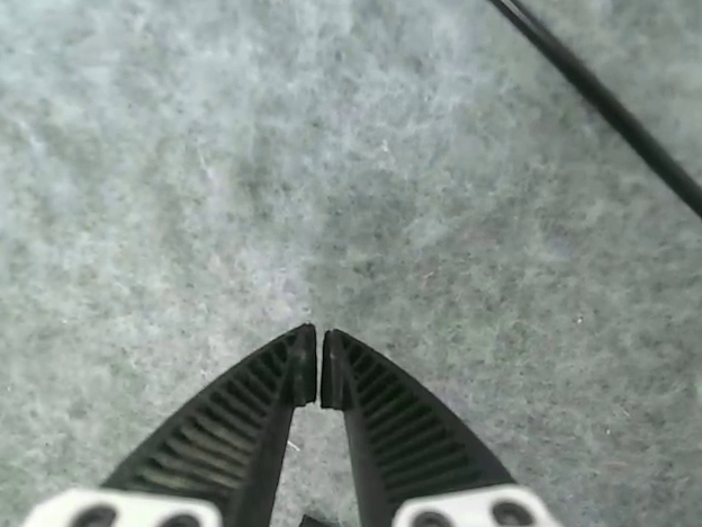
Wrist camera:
### How far from the camera would you say the black lead at (x=596, y=98) is?
The image puts the black lead at (x=596, y=98) at a depth of 119 millimeters.

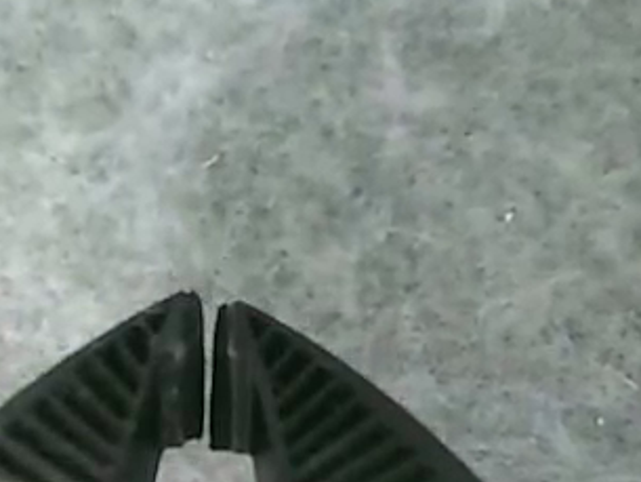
### How far from the camera would you say the spot at pixel (x=469, y=146) is?
The image puts the spot at pixel (x=469, y=146) at a depth of 129 millimeters.

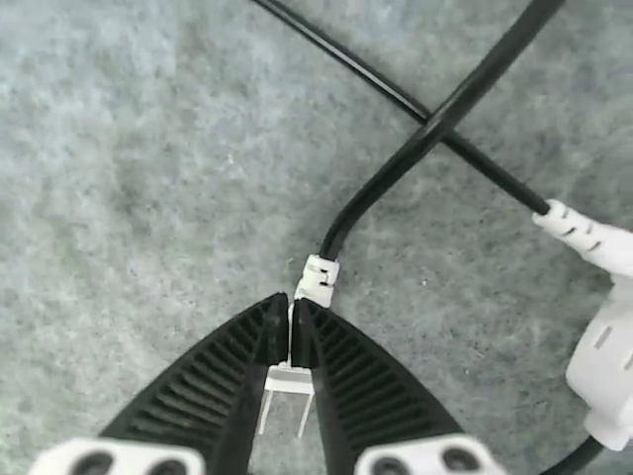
### How far from the camera would you say the white connector at (x=605, y=332) is?
The image puts the white connector at (x=605, y=332) at a depth of 130 millimeters.

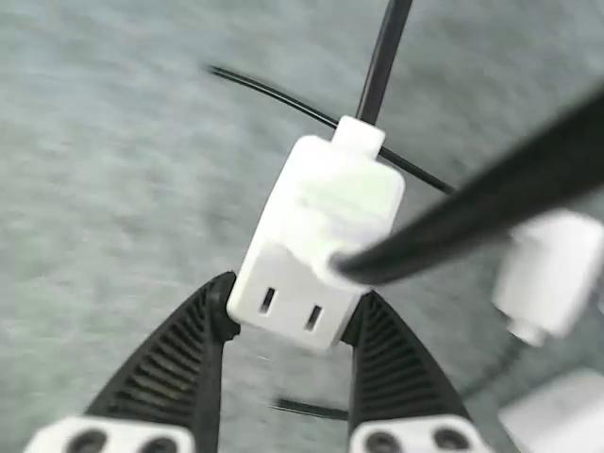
### How far from the camera would you say the spot at pixel (x=507, y=384) is?
The image puts the spot at pixel (x=507, y=384) at a depth of 206 millimeters.

